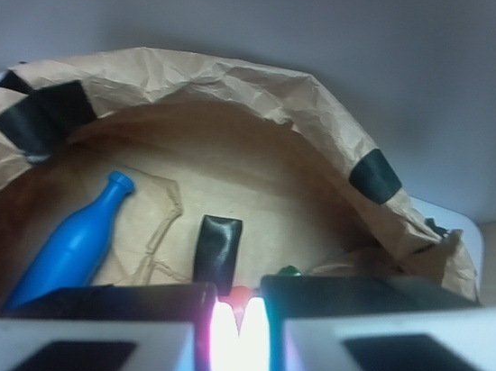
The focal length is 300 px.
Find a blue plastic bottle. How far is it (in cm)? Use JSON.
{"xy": [69, 258], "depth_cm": 17.2}
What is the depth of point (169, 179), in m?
0.208
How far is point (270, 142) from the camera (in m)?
0.204
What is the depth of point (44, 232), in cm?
19.1
